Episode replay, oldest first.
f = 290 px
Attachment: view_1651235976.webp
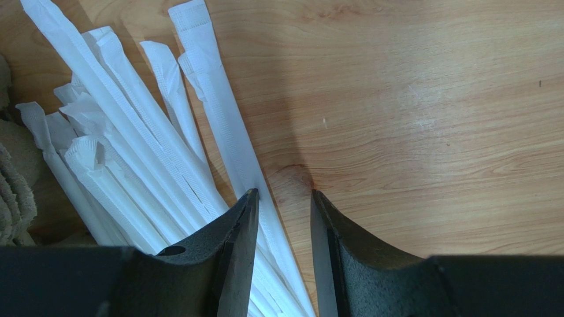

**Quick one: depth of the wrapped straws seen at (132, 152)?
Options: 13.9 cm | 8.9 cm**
13.9 cm

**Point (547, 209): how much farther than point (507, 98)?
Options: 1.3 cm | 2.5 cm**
2.5 cm

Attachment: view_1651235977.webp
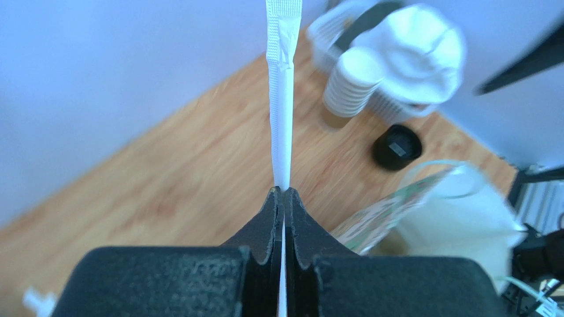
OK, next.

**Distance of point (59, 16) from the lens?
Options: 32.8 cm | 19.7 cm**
32.8 cm

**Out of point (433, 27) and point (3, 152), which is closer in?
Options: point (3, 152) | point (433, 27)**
point (3, 152)

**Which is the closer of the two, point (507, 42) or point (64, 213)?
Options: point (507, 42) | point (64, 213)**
point (64, 213)

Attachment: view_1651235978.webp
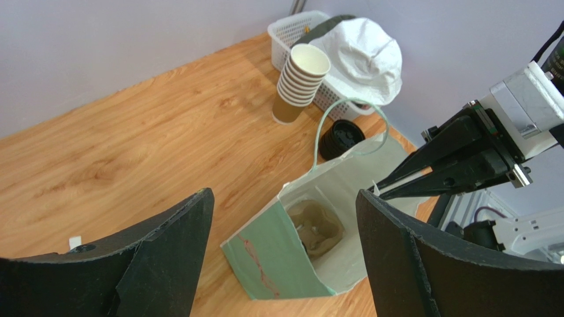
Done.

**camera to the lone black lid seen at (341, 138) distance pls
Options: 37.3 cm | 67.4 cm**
67.4 cm

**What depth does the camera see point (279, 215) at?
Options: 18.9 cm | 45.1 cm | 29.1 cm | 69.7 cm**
29.1 cm

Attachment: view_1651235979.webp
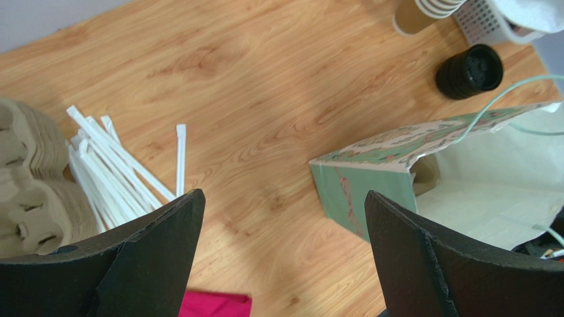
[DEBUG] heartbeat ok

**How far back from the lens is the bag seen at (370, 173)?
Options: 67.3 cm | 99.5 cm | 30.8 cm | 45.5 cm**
30.8 cm

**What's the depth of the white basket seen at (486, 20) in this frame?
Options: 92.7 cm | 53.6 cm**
53.6 cm

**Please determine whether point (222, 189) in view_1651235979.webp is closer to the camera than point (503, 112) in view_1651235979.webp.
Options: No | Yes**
No

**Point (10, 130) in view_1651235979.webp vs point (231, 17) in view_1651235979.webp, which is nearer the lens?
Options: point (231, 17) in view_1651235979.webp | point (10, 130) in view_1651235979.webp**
point (10, 130) in view_1651235979.webp

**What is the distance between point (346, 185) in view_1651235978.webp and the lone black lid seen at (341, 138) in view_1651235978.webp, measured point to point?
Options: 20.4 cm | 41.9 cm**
20.4 cm

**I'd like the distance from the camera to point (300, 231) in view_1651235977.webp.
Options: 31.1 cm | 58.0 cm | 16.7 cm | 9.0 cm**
9.0 cm

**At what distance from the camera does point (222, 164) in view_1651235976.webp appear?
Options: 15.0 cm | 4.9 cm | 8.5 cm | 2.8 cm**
15.0 cm

